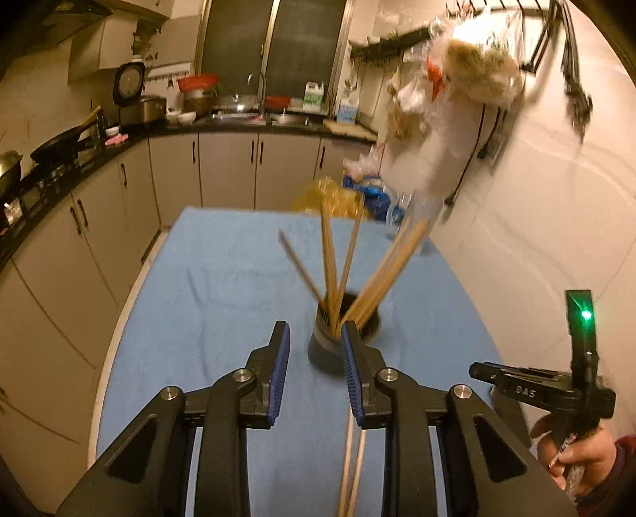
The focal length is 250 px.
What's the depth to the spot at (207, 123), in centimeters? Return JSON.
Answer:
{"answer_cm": 117.7}
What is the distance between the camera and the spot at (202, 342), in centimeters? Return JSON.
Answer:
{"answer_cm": 32.3}
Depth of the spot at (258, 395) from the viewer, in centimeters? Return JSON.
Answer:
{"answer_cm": 7.1}
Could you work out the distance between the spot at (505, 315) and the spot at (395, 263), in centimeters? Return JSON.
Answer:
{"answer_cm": 47.6}
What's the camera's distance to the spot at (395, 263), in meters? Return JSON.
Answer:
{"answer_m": 0.284}
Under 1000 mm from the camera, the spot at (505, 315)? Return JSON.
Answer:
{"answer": true}
